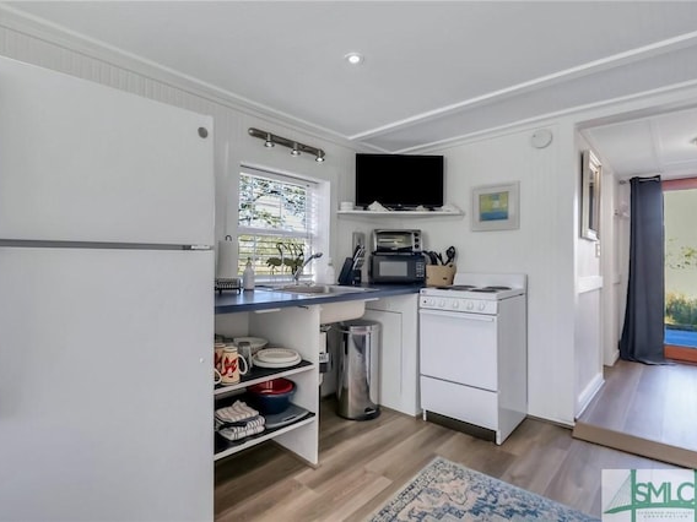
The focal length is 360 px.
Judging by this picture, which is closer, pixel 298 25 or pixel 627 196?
pixel 298 25

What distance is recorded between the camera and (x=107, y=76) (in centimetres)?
184

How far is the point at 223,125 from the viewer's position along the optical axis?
2.34 m

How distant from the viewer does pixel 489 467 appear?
6.87ft

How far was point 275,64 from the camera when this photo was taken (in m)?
1.97

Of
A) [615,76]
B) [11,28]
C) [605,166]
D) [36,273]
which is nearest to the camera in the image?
[36,273]

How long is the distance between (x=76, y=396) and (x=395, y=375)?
219 cm

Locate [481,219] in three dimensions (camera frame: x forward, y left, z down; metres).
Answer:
(3.05, -1.10, -0.34)

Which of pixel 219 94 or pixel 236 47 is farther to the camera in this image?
pixel 219 94

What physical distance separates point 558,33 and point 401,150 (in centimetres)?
186

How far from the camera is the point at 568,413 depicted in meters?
2.60

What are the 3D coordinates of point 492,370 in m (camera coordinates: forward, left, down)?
(2.36, -0.92, 0.70)

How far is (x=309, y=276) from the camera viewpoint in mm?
3112

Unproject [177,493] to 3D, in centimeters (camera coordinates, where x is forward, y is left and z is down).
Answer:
(130, 63, 85)

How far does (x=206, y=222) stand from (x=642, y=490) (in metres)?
2.51

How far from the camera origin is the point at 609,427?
256 cm

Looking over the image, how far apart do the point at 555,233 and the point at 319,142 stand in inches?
76.9

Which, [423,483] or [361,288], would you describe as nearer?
[423,483]

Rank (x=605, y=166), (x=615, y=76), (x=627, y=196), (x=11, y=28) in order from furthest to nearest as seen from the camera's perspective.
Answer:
(x=627, y=196) > (x=605, y=166) > (x=615, y=76) > (x=11, y=28)

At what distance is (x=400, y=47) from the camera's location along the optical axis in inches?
71.7

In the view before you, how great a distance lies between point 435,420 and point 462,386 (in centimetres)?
38

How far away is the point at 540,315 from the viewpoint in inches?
108

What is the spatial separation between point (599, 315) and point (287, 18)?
3.62m
